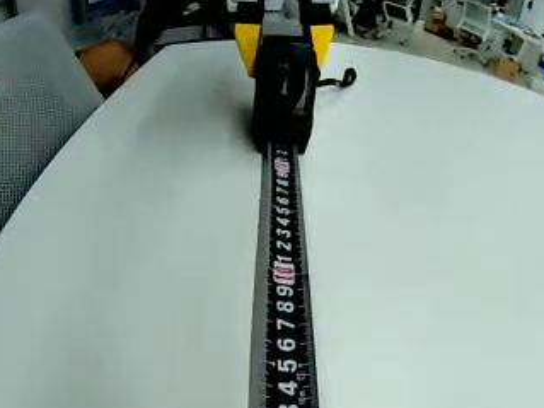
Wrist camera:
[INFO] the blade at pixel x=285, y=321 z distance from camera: 15.7 cm.
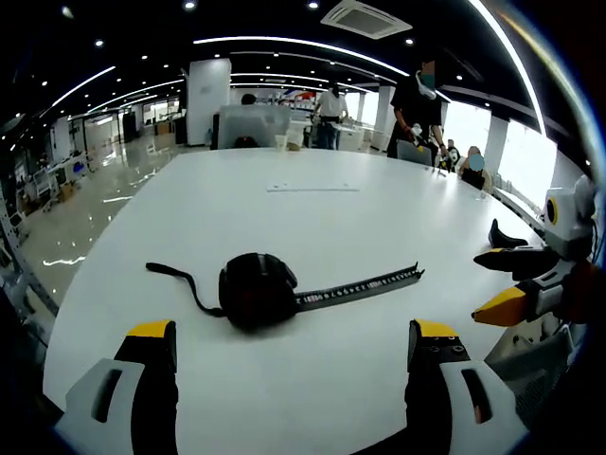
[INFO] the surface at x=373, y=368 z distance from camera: 18.7 cm.
